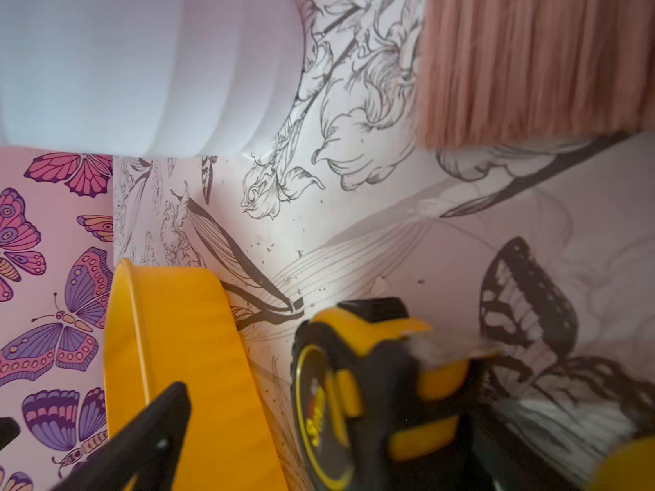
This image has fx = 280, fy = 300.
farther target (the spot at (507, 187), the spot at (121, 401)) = The spot at (121, 401)
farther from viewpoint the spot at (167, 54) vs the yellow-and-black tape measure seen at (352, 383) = The spot at (167, 54)
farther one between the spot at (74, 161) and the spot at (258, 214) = The spot at (74, 161)
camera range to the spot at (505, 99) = 0.079 m
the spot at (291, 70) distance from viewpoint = 0.143 m
